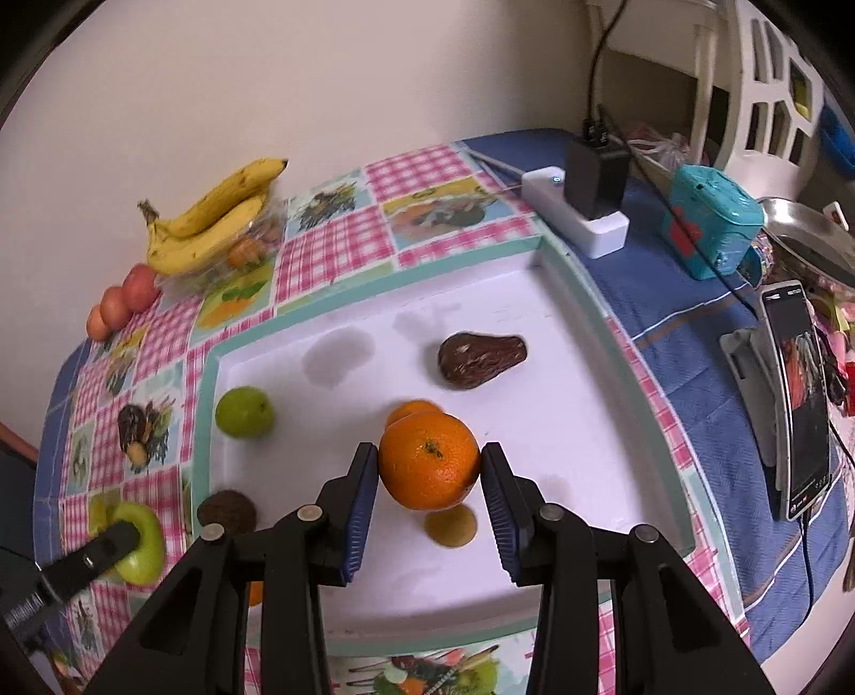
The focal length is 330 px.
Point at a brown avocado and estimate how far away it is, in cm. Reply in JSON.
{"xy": [481, 352], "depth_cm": 18.0}
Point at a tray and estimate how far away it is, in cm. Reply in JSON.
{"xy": [588, 401], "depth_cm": 18.2}
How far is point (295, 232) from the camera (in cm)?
35.7
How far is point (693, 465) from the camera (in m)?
0.148
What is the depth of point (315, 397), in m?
0.223
